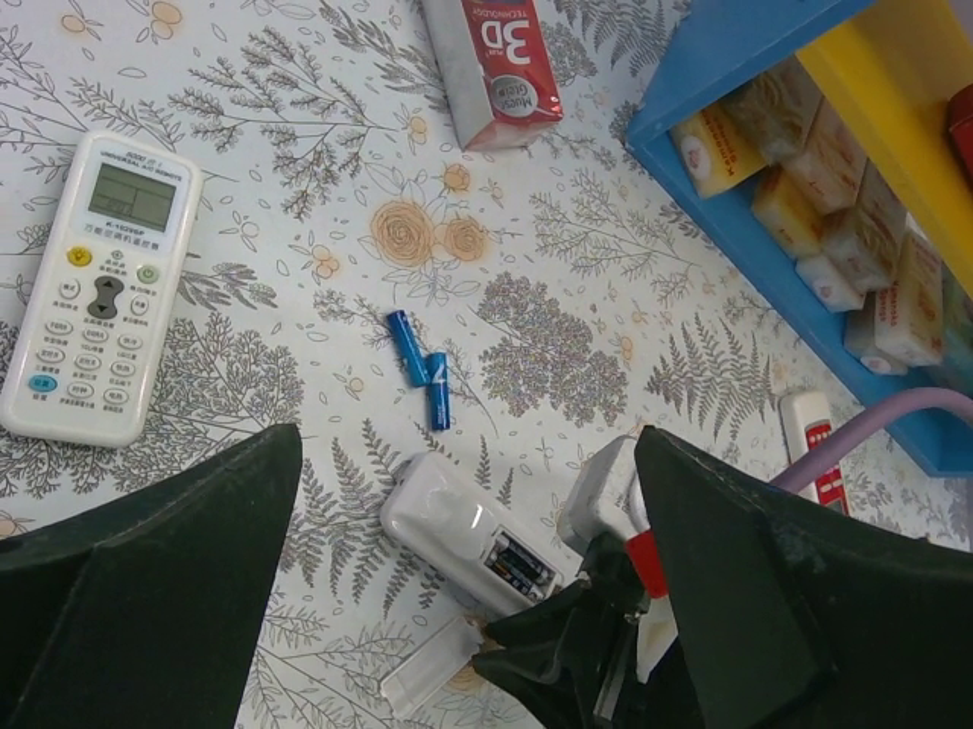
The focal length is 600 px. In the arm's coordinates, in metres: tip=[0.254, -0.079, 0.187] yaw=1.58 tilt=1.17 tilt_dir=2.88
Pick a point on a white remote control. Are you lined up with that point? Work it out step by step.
White remote control: pixel (96, 322)
Where the gripper would land, going straight down: (281, 468)
Offset right in the picture ≈ -0.085 m
Offset up in the picture ≈ 0.054 m
Picture right, in the arm's axes = (cos(yaw), sin(yaw)) = (cos(1.58), sin(1.58)) = (-0.009, 1.000)
Picture up, in the arm's axes = (-sin(yaw), cos(yaw)) = (-1.000, -0.009)
Move = offset right × picture right + offset up × picture up = -0.085 × (-0.009, 1.000) + 0.054 × (-1.000, -0.009) = (-0.053, -0.085) m
Goal = tip + move = (0.254, -0.079) + (-0.053, -0.085) = (0.201, -0.164) m
Length of the move = √((-0.053)² + (-0.085)²) = 0.100 m
Lined up (within 0.02 m)? 0.100 ≥ 0.02, so no
